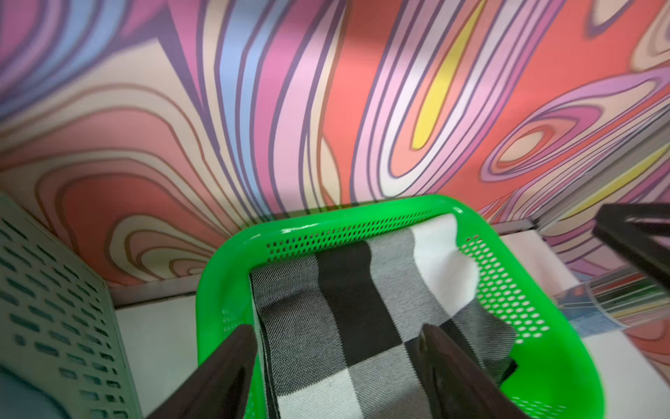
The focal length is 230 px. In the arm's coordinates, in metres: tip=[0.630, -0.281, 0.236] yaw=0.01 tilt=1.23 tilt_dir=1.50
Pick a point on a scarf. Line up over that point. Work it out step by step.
Scarf: pixel (348, 297)
Going straight down, the gripper lands at: (290, 399)
Gap right in the image ≈ 0.061 m
Gap up in the image ≈ 0.099 m
Image right, in the arm's axes = (cos(yaw), sin(yaw)) = (cos(0.01), sin(0.01)) = (1.000, 0.010)
Image up, in the arm's axes = (-sin(yaw), cos(yaw)) = (-0.010, 1.000)
Move = gap right × image right + gap up × image up = 0.061 × (1.000, 0.010) + 0.099 × (-0.010, 1.000) = (0.060, 0.100) m
Target = tip + move = (0.630, -0.281) + (0.060, 0.100) = (0.690, -0.181) m
Length of the move = √(0.060² + 0.100²) = 0.117 m
Lined up before the move (within 0.02 m)? 0.117 ≥ 0.02, so no
